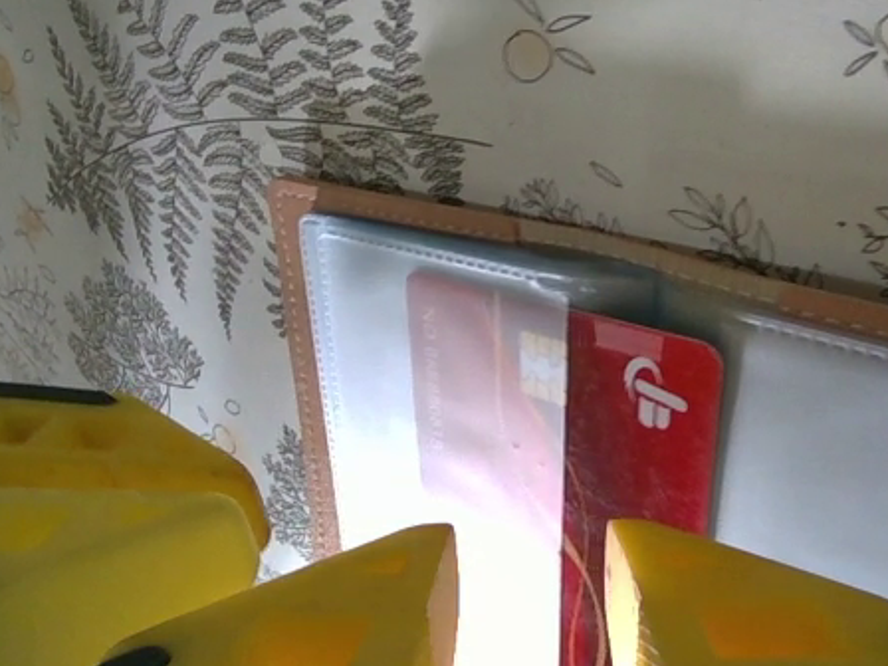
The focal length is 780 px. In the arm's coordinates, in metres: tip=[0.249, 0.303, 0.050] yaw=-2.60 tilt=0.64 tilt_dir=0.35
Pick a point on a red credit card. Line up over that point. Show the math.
Red credit card: at (643, 403)
Where the gripper would land: (628, 468)
Offset right in the picture ≈ 0.002 m
Offset up in the picture ≈ 0.011 m
Picture right, in the arm's axes = (cos(yaw), sin(yaw)) = (cos(-2.60), sin(-2.60)) = (-0.857, -0.516)
Picture up, in the arm's axes = (-sin(yaw), cos(yaw)) = (0.516, -0.857)
Move = offset right × picture right + offset up × picture up = 0.002 × (-0.857, -0.516) + 0.011 × (0.516, -0.857) = (0.004, -0.010) m
New position = tip + move = (0.249, 0.303) + (0.004, -0.010) = (0.253, 0.293) m
Distance to move = √(0.004² + (-0.010)²) = 0.011 m
Lined up before the move (within 0.02 m)? 0.011 < 0.02, so yes
